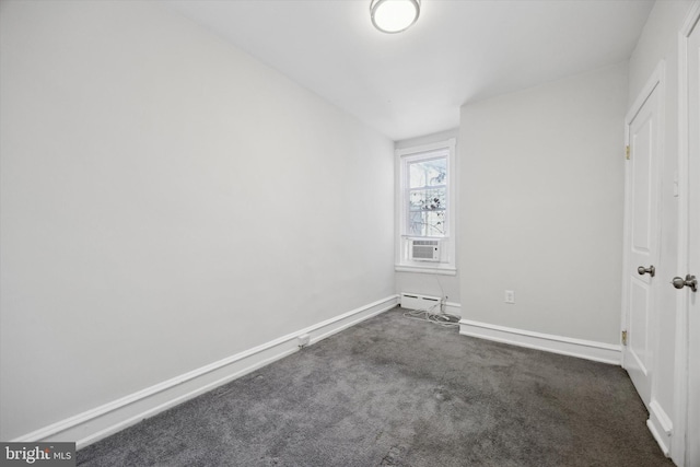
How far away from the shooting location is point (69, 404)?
1.48 m

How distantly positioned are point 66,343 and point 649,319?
10.9 feet

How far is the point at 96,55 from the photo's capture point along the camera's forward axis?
157 centimetres

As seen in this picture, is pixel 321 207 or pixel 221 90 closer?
pixel 221 90

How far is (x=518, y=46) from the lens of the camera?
88.8 inches

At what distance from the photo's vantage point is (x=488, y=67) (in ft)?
8.32

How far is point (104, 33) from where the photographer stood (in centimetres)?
160

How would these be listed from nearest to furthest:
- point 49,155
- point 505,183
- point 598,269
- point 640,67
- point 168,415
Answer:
point 49,155
point 168,415
point 640,67
point 598,269
point 505,183

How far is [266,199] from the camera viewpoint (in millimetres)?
2498

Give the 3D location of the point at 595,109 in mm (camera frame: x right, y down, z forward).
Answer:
(2185, -1100, 2562)

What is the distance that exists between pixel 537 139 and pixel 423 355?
236 cm

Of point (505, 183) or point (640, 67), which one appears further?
point (505, 183)

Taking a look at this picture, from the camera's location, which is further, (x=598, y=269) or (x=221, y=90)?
(x=598, y=269)

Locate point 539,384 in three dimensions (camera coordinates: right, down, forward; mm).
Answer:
(1393, 1108, 2113)

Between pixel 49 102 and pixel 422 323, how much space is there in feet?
12.1

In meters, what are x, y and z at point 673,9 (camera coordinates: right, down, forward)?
(1.70, -1.18, 1.52)

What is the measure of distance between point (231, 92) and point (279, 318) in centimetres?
191

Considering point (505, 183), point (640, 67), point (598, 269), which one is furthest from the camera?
point (505, 183)

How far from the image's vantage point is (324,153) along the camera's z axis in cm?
314

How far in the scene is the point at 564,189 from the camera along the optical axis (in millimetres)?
2705

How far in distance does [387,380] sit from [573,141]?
2692 millimetres

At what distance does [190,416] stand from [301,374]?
788 mm

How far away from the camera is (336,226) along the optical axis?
10.9 ft
